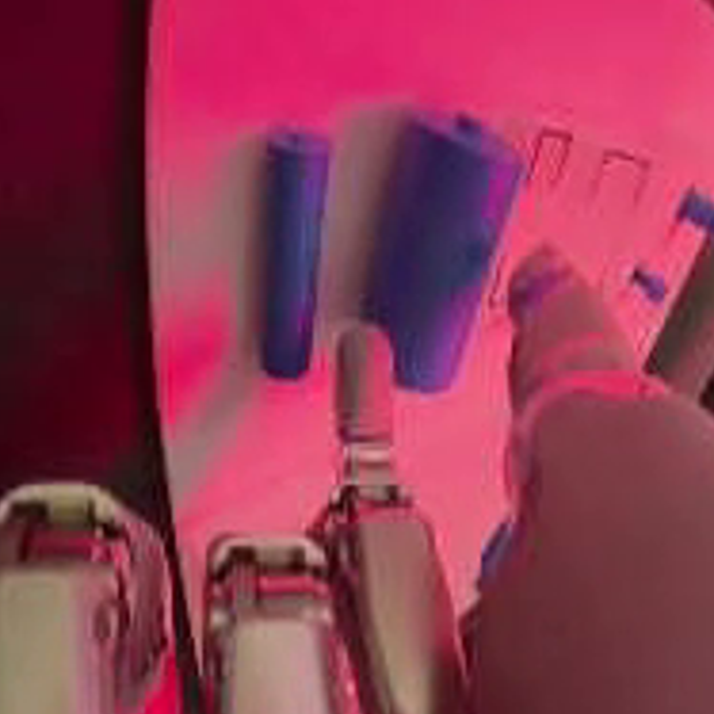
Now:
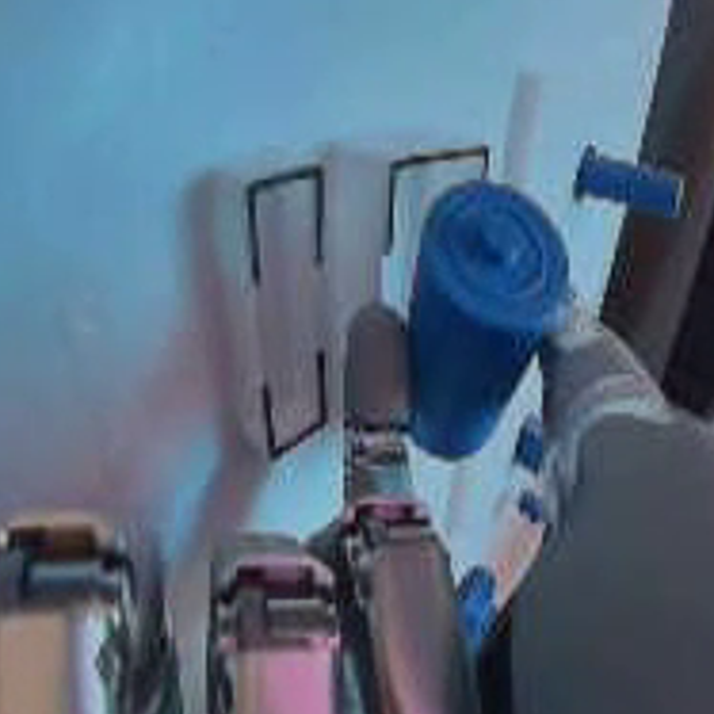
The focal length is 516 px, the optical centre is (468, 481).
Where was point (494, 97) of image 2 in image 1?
[648, 124]
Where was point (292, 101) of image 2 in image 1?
[558, 77]
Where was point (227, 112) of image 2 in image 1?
[530, 67]
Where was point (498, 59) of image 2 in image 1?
[657, 99]
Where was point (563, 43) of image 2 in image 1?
[693, 103]
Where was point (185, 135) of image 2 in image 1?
[510, 68]
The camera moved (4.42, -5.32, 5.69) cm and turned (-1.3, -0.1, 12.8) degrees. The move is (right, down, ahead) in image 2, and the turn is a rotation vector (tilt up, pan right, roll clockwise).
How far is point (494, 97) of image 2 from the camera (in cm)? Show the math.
In image 1: (648, 124)
Lens distortion: too large to triangulate
Depth by eye ≈ 15.2 cm
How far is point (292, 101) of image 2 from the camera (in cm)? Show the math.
In image 1: (558, 77)
Lens distortion: too large to triangulate
Depth by eye ≈ 9.8 cm
